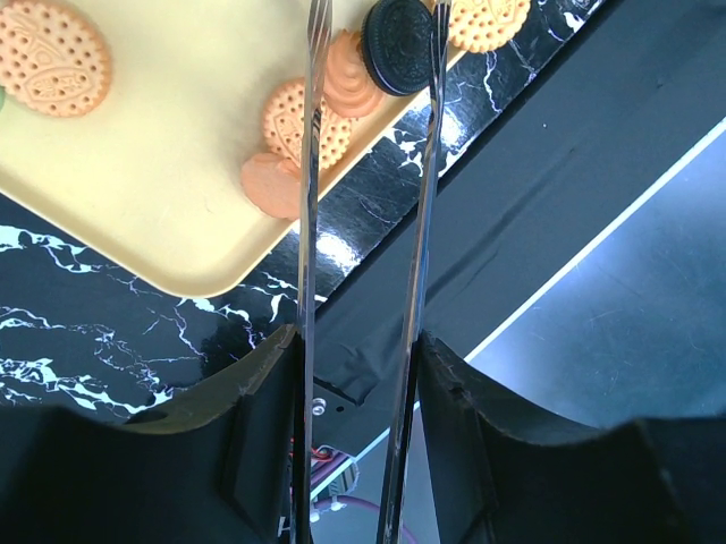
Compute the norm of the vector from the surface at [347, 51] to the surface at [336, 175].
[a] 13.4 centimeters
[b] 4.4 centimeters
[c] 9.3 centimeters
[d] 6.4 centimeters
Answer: d
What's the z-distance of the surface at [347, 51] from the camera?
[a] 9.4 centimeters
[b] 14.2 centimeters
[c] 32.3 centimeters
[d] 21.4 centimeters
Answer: d
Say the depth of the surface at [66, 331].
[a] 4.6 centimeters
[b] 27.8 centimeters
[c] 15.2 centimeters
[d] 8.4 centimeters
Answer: b
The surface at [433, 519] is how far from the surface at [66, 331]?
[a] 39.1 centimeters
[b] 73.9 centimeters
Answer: a
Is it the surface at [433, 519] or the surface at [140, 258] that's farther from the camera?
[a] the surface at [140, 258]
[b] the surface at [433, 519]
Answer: b
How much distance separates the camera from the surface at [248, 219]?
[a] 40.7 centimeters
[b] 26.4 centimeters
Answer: b
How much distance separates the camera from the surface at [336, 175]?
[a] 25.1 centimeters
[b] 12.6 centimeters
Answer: a
